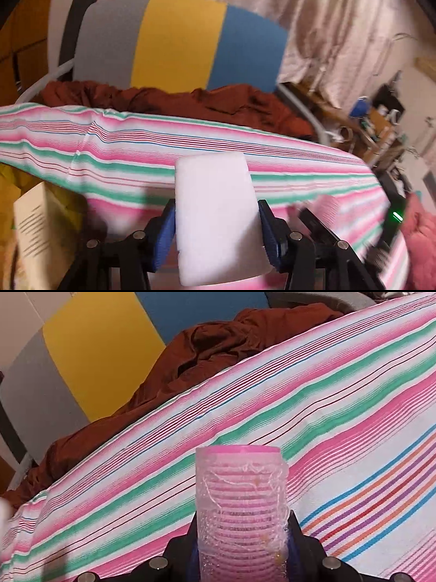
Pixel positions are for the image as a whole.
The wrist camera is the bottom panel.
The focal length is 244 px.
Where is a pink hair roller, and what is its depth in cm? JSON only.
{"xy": [241, 523], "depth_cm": 8.9}
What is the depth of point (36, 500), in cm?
30.0
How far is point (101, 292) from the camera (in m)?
0.581
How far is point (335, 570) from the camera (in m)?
0.074
